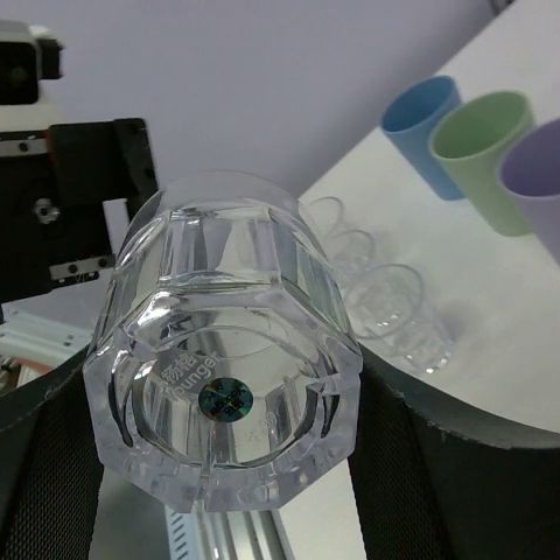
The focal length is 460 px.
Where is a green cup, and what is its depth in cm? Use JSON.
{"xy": [471, 140], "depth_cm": 45.9}
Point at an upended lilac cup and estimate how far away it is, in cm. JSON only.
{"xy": [554, 169], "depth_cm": 37.9}
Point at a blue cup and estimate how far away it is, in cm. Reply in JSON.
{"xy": [406, 110], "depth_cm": 54.0}
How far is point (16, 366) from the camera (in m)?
1.253
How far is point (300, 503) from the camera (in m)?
0.452
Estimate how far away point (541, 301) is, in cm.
41.0
